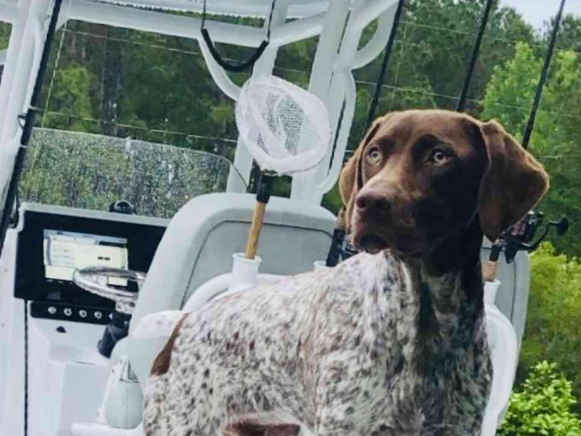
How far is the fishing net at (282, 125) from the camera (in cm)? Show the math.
Opposite edges: (278, 77), (278, 176)
Physical size ≈ 15.7 cm
Size in the image = 176 - 77 = 99 px
Focal length ≈ 1540 px
Depth = focal length × physical size / size in the image = 1540 × 15.7 / 99 = 244.2 cm
